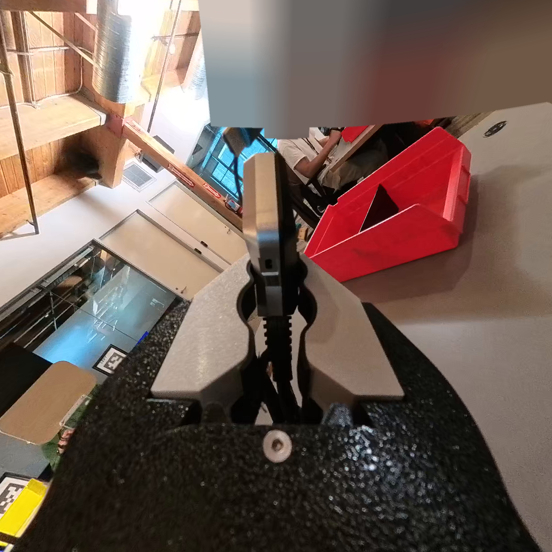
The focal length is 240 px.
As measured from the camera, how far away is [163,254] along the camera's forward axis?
4329 millimetres

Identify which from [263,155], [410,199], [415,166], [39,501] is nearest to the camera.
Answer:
[263,155]

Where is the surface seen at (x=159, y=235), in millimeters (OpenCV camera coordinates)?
(-2141, -755, 4428)

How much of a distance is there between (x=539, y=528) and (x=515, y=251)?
25.9 centimetres

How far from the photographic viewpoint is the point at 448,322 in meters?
0.298

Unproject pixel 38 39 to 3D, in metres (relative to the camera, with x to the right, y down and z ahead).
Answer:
(-2.307, -2.295, 2.352)

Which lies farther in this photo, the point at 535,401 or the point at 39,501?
the point at 39,501

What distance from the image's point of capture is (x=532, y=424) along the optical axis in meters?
0.192

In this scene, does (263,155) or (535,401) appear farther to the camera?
(535,401)

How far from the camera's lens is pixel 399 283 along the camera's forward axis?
410mm

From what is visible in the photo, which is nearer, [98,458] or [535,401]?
[98,458]

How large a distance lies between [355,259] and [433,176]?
8.72 inches

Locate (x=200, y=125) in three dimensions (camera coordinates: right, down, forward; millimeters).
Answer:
(-1382, -2782, 4465)

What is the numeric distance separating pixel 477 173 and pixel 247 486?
0.564m

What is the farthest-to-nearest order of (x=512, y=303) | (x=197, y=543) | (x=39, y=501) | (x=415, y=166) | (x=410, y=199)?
(x=39, y=501) → (x=410, y=199) → (x=415, y=166) → (x=512, y=303) → (x=197, y=543)

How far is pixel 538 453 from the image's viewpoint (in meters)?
0.181

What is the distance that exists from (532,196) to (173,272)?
178.02 inches

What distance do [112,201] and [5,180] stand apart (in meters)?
1.258

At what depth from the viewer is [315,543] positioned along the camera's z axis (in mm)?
38

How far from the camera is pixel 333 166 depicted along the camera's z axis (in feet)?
5.620

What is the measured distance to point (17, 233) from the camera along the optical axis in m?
3.174

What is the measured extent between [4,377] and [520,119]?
192.1 cm

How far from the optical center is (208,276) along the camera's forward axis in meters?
4.706
